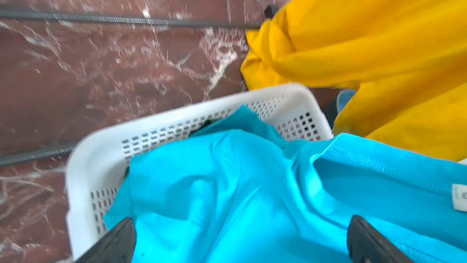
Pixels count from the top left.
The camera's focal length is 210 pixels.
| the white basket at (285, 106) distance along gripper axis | 28.3 cm. |
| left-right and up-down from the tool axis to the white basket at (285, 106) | Right: 8.0 cm; down: 9.2 cm. |
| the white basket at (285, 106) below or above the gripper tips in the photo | Above. |
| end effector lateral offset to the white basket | Right: 8.0 cm. |
